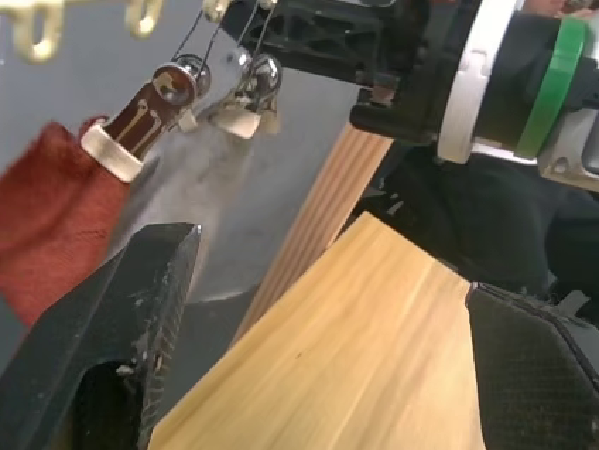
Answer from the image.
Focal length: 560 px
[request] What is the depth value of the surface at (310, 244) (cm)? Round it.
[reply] About 64cm
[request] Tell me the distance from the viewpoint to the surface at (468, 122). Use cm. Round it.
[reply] About 19cm
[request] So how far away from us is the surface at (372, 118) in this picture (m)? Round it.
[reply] About 0.20m
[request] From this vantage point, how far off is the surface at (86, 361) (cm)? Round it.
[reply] About 6cm
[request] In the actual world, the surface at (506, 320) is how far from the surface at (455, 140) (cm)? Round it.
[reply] About 11cm
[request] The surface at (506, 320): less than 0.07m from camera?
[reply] No
